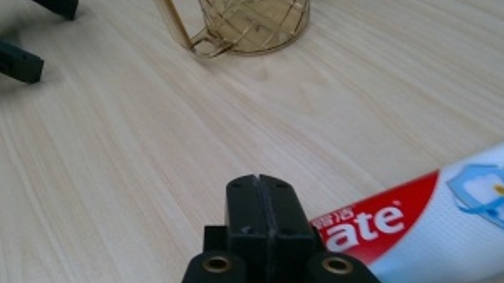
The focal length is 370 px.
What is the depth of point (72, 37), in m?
0.306
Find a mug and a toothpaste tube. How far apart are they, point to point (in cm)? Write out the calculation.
Mug: at (253, 5), depth ≈ 21.7 cm
Toothpaste tube: at (476, 220), depth ≈ 12.6 cm
Gap across the image ≈ 13.6 cm
Depth gap = 21.7 − 12.6 = 9.1 cm
Straight-line distance = √(gap across the image² + depth gap²) = √(13.6² + 9.1²) = 16.4 cm
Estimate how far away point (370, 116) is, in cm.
19.5
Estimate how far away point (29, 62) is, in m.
0.251
